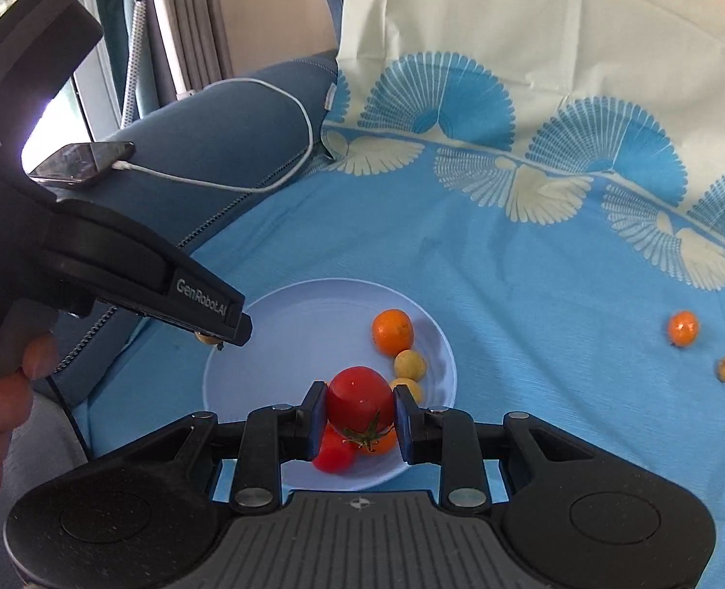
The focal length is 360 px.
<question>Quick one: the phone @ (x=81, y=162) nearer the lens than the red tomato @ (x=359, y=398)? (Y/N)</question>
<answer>N</answer>
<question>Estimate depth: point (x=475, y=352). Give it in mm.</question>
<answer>295 mm</answer>
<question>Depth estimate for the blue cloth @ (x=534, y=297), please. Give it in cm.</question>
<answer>33.8 cm</answer>
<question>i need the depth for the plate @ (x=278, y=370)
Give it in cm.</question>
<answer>28.6 cm</answer>
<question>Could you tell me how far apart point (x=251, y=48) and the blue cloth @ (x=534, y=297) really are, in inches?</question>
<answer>37.0 in</answer>
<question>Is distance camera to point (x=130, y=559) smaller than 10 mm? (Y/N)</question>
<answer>N</answer>
